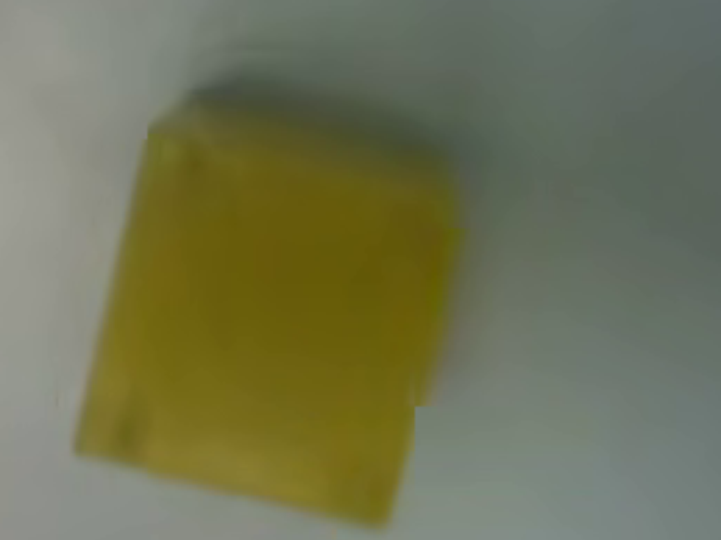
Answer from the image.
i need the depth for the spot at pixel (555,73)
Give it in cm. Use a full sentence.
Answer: Relative to the camera, the spot at pixel (555,73) sits at a depth of 24 cm.
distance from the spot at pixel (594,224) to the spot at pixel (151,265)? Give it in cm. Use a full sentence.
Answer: Measured point to point, the spot at pixel (594,224) and the spot at pixel (151,265) are 7 cm apart.
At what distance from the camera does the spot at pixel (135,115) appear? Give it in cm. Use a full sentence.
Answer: Relative to the camera, the spot at pixel (135,115) sits at a depth of 24 cm.
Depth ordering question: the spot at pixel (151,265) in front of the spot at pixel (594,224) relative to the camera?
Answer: Yes
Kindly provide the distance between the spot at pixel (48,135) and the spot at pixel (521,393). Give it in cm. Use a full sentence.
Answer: The spot at pixel (48,135) and the spot at pixel (521,393) sit about 8 cm from each other.
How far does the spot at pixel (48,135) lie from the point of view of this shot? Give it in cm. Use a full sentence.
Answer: Along the camera's viewing axis, the spot at pixel (48,135) is 24 cm out.
